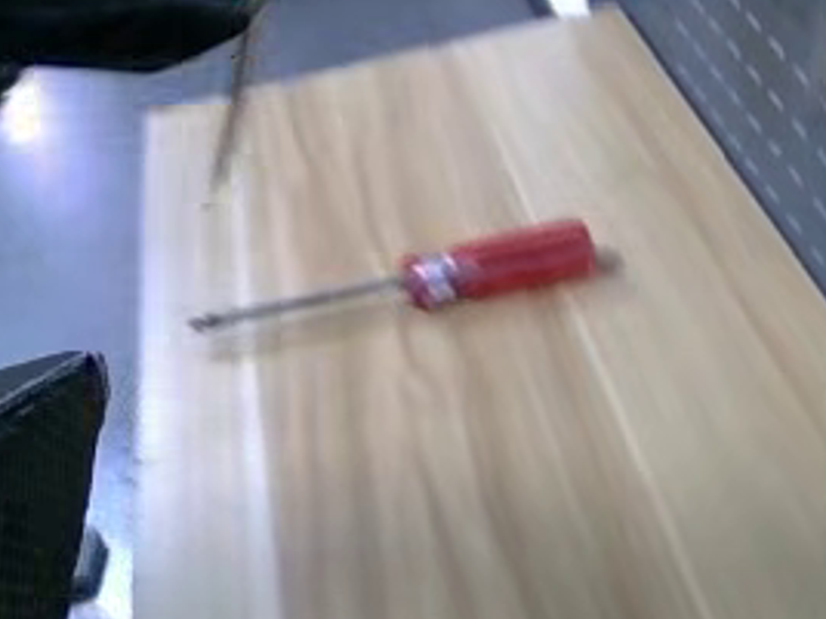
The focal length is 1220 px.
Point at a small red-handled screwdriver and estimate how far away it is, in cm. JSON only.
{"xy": [556, 254], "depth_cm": 52.6}
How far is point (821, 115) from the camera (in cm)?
45.8
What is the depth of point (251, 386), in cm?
50.6
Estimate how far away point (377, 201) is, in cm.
59.7
